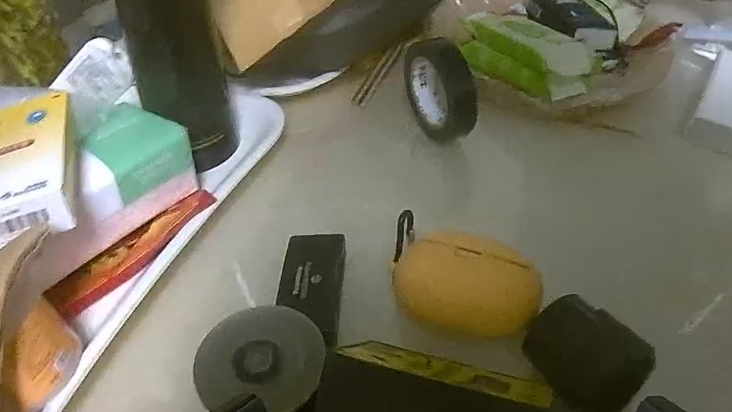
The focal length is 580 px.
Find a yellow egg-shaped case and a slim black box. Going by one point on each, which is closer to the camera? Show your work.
Yellow egg-shaped case: pixel (469, 282), depth ≈ 25.8 cm
Slim black box: pixel (310, 278), depth ≈ 29.3 cm
Depths: 25.8 < 29.3
Closer to the camera: yellow egg-shaped case
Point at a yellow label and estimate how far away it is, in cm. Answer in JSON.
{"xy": [441, 369], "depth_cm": 21.5}
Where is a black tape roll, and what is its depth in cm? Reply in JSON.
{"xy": [439, 87], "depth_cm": 36.8}
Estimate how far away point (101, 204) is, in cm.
28.6
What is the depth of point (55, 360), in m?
0.226
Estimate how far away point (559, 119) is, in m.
0.425
